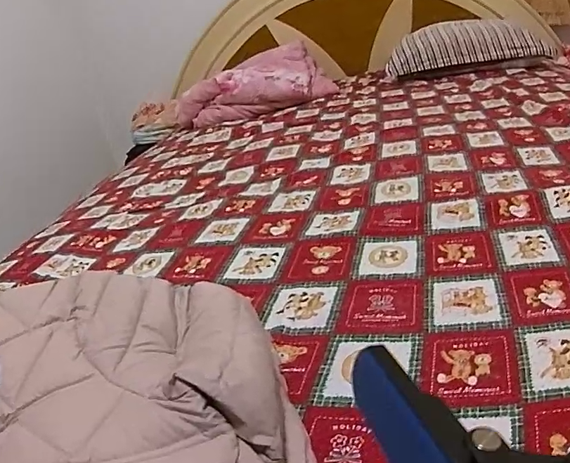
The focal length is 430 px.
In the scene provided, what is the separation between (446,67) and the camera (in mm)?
1344

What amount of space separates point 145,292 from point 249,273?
24.2 centimetres

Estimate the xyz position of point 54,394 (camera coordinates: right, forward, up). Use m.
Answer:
(-0.158, 0.260, -0.119)

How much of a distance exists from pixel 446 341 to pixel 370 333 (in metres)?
0.080

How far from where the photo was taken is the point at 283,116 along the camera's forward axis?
1388mm

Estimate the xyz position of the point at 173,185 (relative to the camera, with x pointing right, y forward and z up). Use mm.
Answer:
(-270, 1024, 112)

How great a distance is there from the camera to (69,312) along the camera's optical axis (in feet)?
1.108

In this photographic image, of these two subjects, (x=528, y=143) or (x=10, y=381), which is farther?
(x=528, y=143)

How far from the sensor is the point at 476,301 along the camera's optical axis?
1.377 ft

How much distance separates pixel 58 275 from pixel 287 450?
62.9 cm

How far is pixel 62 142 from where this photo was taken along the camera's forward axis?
2031 millimetres

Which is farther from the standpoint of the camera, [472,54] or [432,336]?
[472,54]

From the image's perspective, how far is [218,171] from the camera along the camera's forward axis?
40.68 inches

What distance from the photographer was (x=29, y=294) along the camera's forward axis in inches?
14.00

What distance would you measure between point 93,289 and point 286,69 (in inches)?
54.09

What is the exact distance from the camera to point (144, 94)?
7.097 ft

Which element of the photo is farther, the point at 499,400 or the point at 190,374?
the point at 499,400

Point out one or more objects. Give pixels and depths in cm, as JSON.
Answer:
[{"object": "red teddy-bear patchwork bedspread", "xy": [499, 279], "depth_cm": 43.9}]
